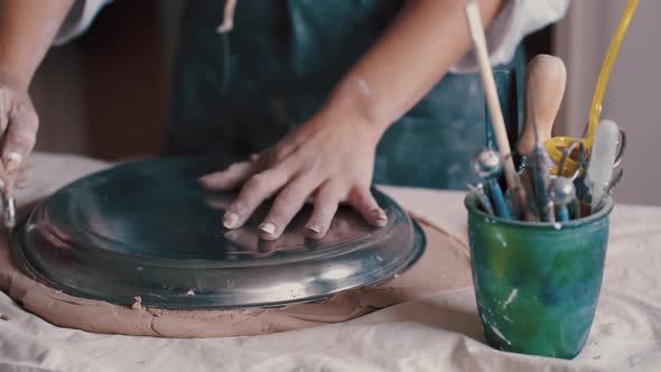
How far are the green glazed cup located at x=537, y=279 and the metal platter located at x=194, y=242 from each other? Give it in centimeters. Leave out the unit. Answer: 33.4
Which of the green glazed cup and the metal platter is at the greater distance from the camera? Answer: metal platter
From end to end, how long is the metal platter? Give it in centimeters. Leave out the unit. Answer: 37.0
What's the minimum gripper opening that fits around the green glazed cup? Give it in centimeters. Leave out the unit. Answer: 10.8
